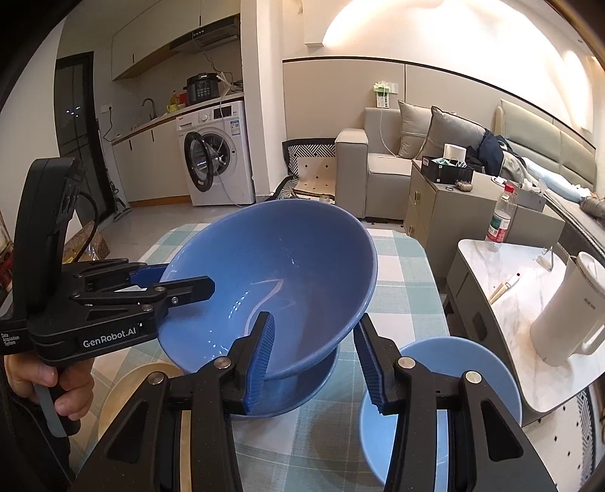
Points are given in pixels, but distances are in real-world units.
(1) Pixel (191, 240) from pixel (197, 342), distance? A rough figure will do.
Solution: My estimate is 91 millimetres.
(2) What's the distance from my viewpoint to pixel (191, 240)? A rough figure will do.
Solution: Maybe 187 millimetres.
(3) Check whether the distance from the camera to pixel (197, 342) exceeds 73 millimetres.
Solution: yes
